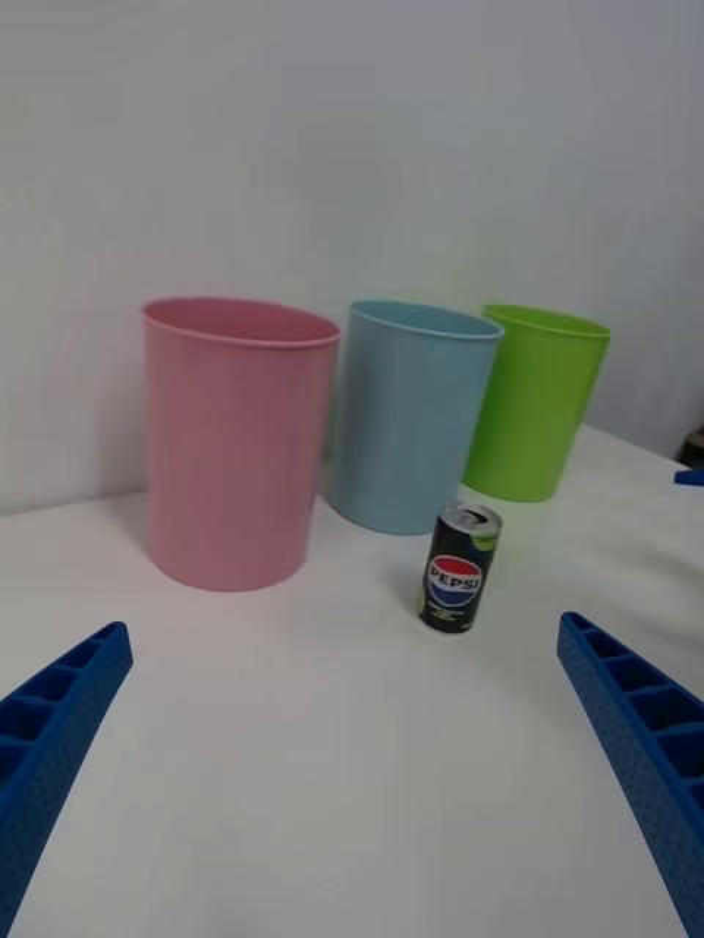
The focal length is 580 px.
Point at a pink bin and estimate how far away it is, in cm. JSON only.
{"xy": [235, 440], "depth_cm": 41.4}
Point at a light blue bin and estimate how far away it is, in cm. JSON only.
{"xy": [407, 414], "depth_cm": 53.9}
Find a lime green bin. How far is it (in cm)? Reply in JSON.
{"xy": [530, 399], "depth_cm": 66.0}
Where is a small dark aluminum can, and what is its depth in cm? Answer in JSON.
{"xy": [459, 567], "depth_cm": 44.7}
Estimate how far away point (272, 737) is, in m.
0.359
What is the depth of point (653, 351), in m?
1.121
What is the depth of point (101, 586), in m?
0.454
